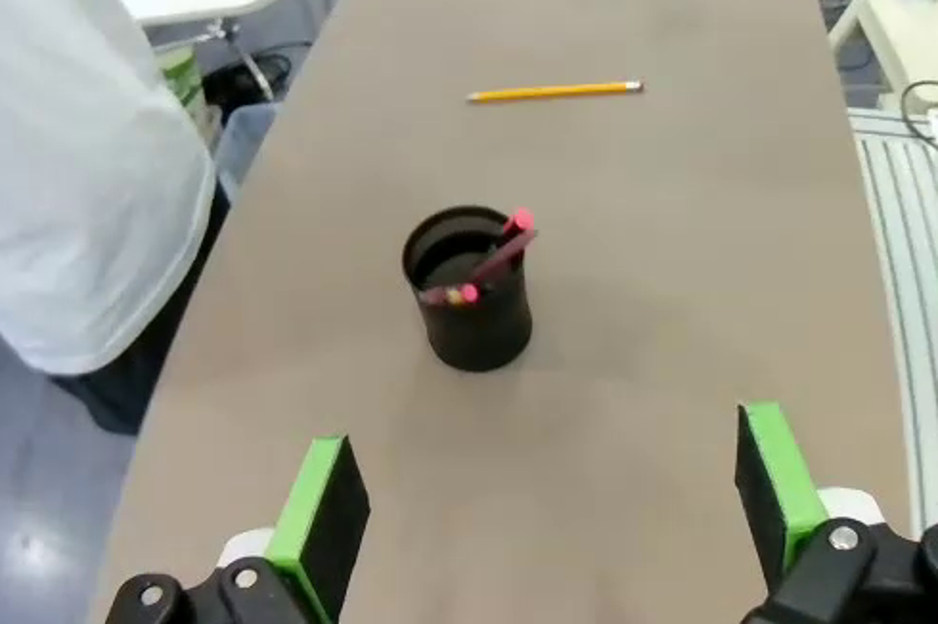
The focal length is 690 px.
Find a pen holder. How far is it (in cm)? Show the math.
Location: (477, 335)
Edges: (445, 211), (500, 367)
Apparent size = sqrt((500 - 445)^2 + (367 - 211)^2) = 165 px
True size ≈ 12.2 cm
Distance = focal length * true size / apparent size = 690 * 12.2 / 165 = 51.0 cm
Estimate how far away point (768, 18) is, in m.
0.770
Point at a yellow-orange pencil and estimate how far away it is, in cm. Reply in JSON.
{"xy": [586, 87], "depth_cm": 69.6}
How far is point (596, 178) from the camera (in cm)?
62.8
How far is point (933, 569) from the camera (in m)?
0.083
